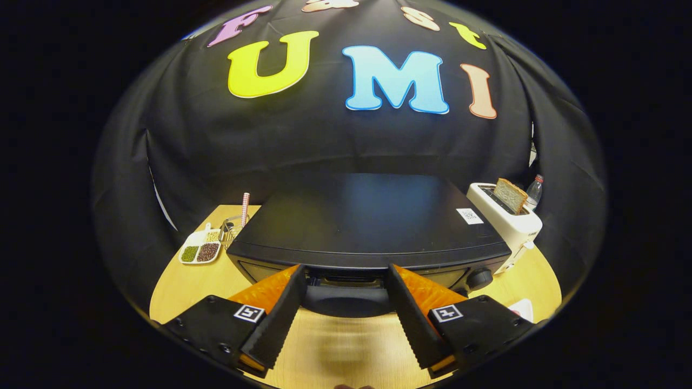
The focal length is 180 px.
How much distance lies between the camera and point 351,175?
1.057ft

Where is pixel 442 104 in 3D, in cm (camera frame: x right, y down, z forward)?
(32.5, -39.5, 47.0)

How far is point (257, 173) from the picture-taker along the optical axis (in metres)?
0.530

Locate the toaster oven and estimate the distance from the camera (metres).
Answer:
(367, 216), 0.208 metres

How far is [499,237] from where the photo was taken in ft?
0.519

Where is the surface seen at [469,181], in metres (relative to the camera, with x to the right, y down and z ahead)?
(0.523, -0.100, 0.648)

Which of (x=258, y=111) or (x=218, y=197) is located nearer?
(x=258, y=111)

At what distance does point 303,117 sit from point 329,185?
0.340 metres

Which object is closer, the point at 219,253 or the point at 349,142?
the point at 219,253

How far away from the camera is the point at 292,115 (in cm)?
45.8

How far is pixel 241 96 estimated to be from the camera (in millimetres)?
383

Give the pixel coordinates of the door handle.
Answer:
[346,300]

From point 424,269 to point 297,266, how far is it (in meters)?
0.113

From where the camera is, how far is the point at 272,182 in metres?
0.555

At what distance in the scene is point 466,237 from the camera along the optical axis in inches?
6.51

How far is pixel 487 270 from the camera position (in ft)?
0.489

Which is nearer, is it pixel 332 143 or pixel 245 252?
pixel 245 252

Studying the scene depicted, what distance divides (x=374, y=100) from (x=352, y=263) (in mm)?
537

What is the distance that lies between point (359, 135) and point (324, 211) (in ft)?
1.319
